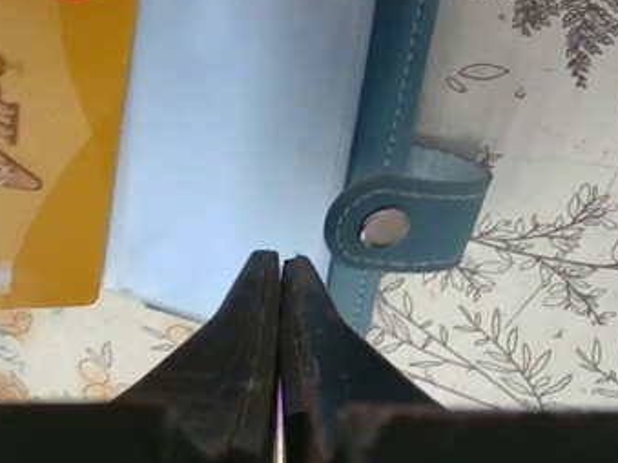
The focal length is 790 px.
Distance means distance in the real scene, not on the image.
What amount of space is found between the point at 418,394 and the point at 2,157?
120 millimetres

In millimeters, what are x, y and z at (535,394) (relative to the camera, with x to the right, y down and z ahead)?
(55, 39, 196)

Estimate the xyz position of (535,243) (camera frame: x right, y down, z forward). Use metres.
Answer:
(0.049, 0.002, 0.174)

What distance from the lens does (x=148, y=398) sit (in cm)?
8.1

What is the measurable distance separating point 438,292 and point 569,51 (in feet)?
0.21

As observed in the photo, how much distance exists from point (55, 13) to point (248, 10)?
0.131ft

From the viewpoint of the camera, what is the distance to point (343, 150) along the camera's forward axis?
162 millimetres

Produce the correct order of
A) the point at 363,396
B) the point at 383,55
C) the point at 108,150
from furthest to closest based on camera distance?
the point at 108,150 > the point at 383,55 > the point at 363,396

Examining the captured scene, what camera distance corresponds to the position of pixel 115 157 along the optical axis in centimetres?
17.9

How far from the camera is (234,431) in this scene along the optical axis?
70 mm

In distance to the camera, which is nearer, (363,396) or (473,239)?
(363,396)

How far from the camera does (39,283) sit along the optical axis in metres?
0.19

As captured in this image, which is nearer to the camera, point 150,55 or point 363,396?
point 363,396

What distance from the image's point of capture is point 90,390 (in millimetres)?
241

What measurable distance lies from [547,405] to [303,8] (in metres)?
0.11

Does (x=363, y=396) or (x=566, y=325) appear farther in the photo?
(x=566, y=325)

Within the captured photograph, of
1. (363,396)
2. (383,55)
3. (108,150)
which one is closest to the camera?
(363,396)

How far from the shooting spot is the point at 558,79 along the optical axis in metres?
0.15

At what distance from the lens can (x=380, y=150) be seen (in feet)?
0.53

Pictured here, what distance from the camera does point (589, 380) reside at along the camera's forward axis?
7.47 inches

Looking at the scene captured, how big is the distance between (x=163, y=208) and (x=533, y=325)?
0.09 m

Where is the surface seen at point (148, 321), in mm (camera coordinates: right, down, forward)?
(-45, 25, 219)

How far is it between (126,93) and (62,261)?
0.05 metres
